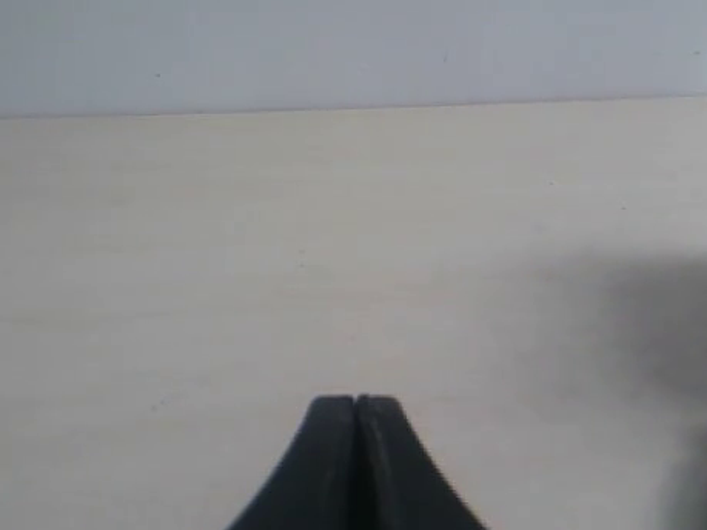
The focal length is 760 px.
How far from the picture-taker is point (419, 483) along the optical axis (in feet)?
0.292

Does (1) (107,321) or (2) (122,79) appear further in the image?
(2) (122,79)

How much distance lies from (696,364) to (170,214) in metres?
0.338

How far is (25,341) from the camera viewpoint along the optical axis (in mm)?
404

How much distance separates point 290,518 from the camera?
8.1cm

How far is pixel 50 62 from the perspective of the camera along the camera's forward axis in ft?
1.994

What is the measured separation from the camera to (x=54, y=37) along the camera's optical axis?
0.595 m

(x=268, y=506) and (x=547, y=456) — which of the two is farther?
(x=547, y=456)

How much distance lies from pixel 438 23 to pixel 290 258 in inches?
11.01

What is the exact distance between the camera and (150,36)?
1.991ft

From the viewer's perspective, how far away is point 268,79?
0.648 meters

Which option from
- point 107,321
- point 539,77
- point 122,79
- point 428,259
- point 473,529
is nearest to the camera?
point 473,529

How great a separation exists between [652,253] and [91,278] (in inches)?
13.99

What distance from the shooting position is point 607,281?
472 millimetres

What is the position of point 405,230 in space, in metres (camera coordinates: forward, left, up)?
(0.513, -0.036, 0.024)

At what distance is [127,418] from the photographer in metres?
0.362

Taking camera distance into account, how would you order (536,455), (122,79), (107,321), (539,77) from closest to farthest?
(536,455) → (107,321) → (122,79) → (539,77)

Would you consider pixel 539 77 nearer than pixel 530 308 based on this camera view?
No

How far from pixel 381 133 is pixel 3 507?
419 mm

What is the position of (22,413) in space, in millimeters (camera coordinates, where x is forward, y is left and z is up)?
(362, 156, -70)

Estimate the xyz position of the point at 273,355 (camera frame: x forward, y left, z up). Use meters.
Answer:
(0.403, 0.043, -0.048)

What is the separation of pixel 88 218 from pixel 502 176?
0.995 feet

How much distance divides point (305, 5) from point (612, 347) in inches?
14.45
